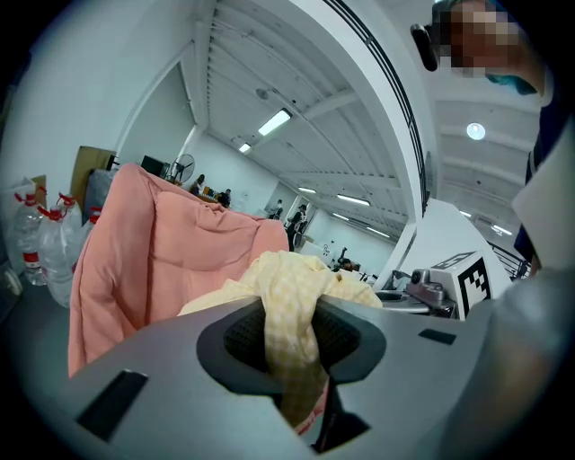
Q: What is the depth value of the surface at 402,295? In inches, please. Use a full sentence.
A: Relative to the camera, the surface at 402,295 sits at a depth of 5.7 in.
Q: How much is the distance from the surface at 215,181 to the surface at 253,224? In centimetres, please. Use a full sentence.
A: The distance from the surface at 215,181 to the surface at 253,224 is 486.7 cm.
